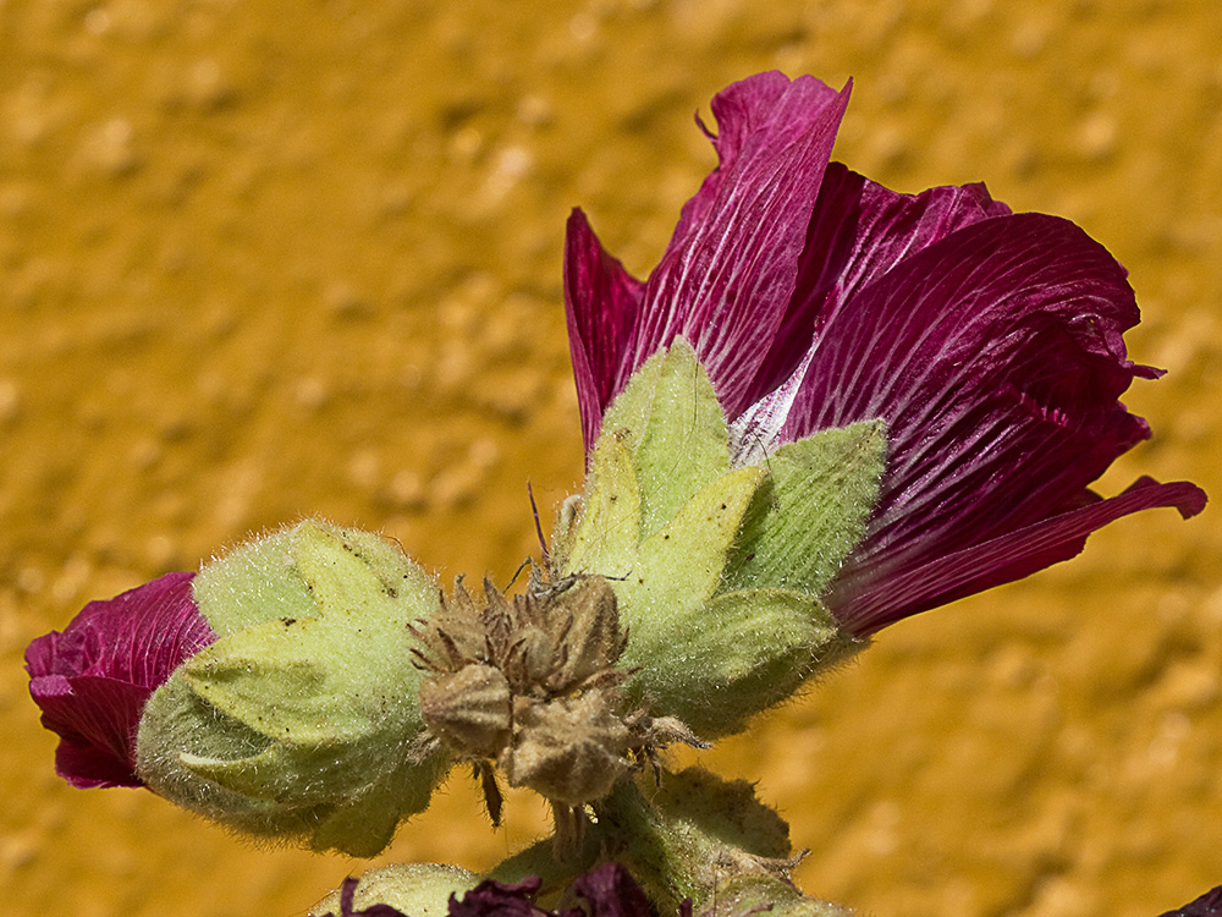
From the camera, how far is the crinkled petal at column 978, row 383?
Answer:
13.8 centimetres
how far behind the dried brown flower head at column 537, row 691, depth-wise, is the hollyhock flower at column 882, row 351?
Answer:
2.2 centimetres
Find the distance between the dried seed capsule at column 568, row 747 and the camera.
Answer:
11.3 centimetres
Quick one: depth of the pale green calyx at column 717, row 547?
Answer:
12.6 centimetres
